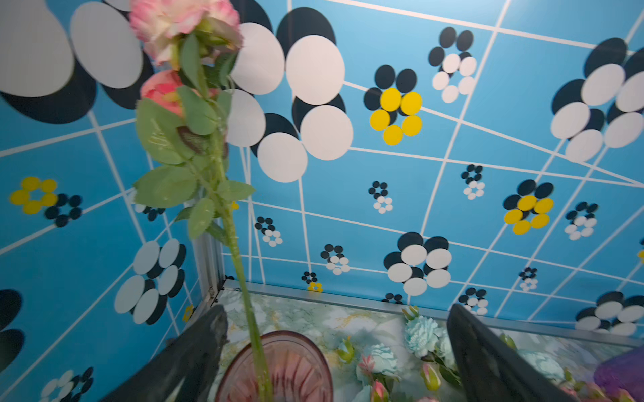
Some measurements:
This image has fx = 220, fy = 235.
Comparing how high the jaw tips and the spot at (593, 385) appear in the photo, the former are higher.
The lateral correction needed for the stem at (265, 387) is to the left.
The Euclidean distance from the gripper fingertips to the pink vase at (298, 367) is 19.0cm.
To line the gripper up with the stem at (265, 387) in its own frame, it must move 17.3cm down.
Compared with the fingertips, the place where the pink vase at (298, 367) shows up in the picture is lower.
